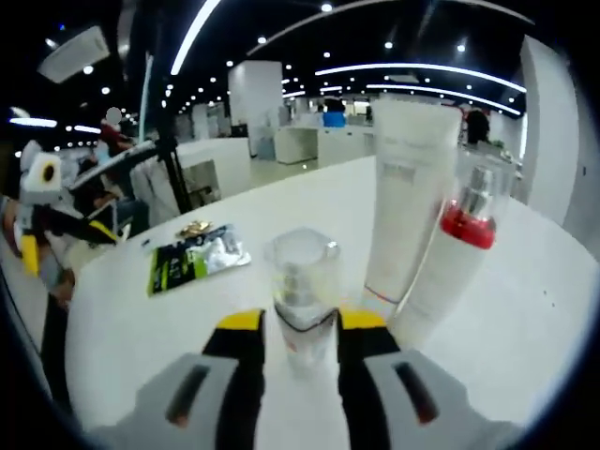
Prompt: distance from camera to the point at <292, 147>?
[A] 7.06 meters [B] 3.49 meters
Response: B

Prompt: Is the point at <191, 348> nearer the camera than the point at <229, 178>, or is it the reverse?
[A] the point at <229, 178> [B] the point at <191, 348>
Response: B

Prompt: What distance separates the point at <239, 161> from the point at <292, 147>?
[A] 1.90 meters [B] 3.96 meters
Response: A

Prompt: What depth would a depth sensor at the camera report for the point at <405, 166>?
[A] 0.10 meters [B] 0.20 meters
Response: A

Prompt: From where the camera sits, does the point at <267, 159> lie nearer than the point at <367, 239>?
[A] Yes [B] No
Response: B

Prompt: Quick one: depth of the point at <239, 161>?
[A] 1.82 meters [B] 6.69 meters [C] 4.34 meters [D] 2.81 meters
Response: A

